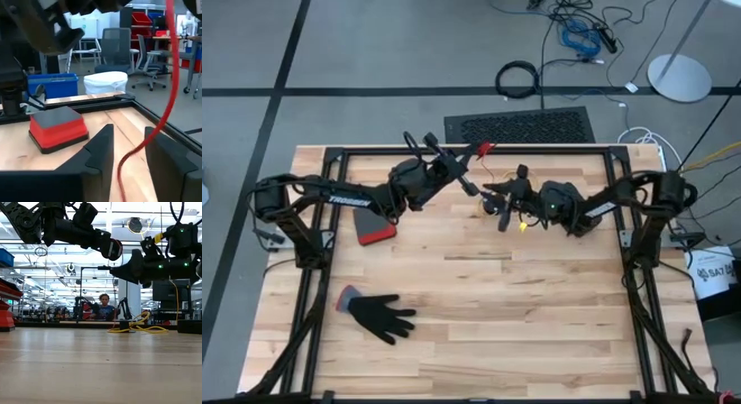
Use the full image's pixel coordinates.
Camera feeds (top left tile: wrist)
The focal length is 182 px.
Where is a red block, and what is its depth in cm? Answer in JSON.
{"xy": [57, 128], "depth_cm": 37.6}
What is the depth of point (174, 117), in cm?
230.9
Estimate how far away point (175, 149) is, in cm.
7.4
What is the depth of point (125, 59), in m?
2.87
